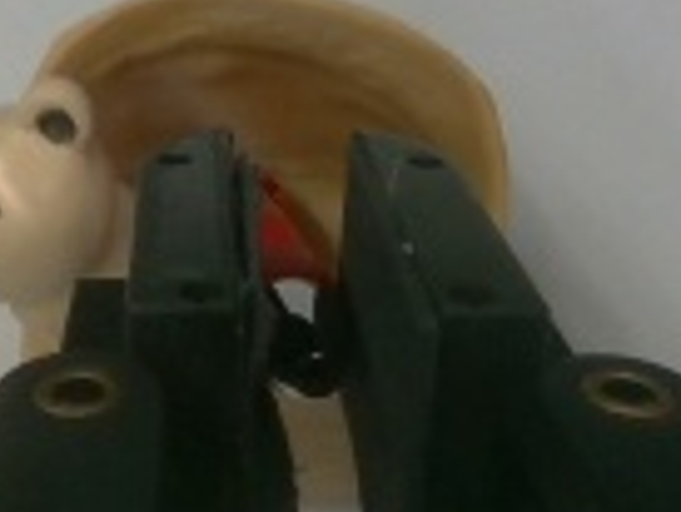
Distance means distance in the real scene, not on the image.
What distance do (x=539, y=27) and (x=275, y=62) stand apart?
0.103 meters

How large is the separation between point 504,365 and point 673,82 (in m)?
0.205

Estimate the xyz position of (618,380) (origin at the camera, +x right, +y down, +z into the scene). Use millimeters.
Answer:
(18, 8, 74)

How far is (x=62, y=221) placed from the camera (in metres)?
0.134

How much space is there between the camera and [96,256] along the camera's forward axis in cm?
13.9

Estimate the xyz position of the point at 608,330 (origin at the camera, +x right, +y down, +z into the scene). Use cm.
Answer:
(5.5, 1.5, 23.8)

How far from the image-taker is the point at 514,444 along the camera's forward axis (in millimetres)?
77

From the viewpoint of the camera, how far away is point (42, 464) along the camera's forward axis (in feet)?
0.206

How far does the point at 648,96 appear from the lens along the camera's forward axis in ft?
0.859

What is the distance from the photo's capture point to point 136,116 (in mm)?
194

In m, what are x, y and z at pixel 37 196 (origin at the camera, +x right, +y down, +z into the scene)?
(-0.038, -0.007, 0.132)

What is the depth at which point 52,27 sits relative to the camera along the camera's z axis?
26.5cm

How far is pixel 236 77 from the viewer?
193mm

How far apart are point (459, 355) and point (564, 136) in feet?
0.626

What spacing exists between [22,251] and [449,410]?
7.5 cm

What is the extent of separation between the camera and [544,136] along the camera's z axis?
0.842 ft
